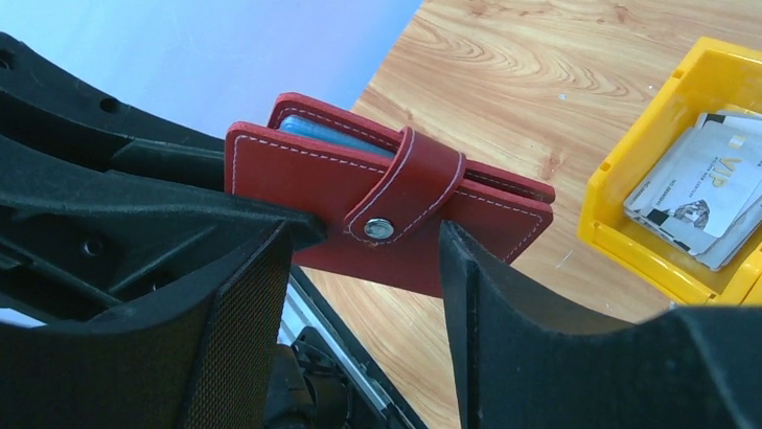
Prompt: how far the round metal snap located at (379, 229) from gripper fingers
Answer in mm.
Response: 5 millimeters, roughly.

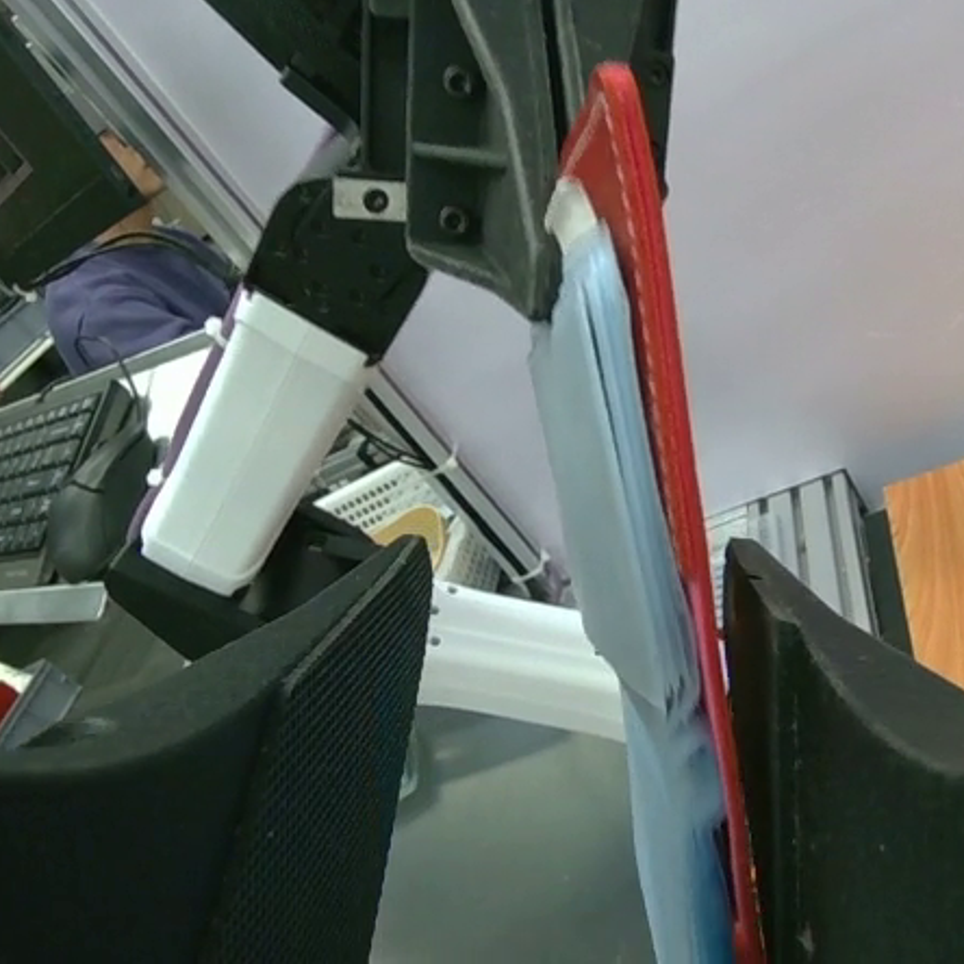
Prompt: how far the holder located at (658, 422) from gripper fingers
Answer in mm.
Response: 44 millimeters, roughly.

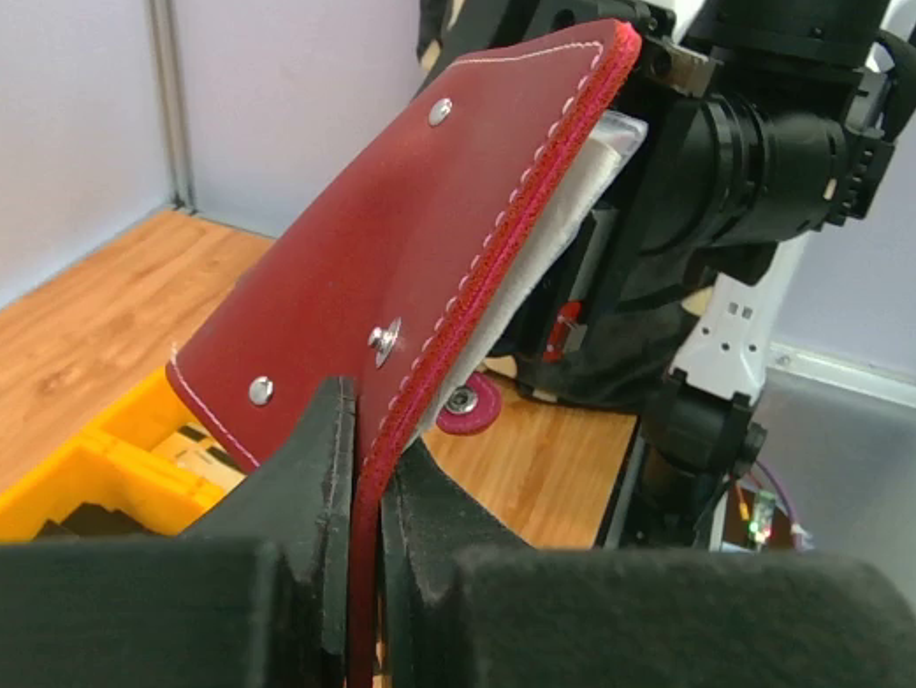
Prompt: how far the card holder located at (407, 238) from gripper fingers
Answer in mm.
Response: 35 millimeters, roughly.

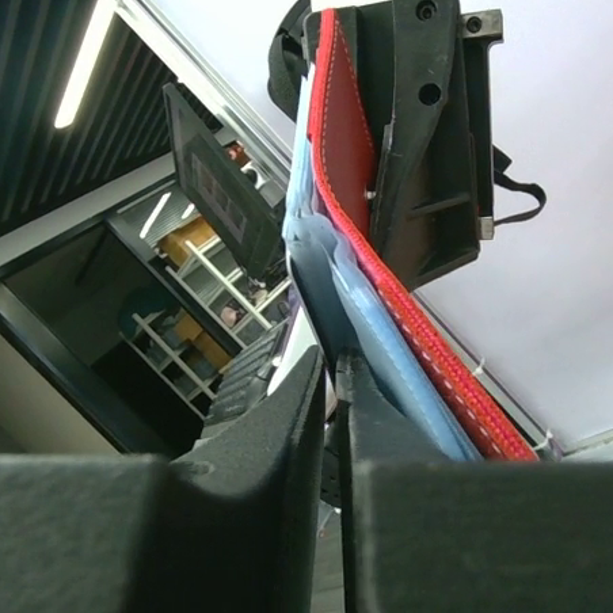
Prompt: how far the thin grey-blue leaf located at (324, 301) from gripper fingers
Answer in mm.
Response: 18 millimeters, roughly.

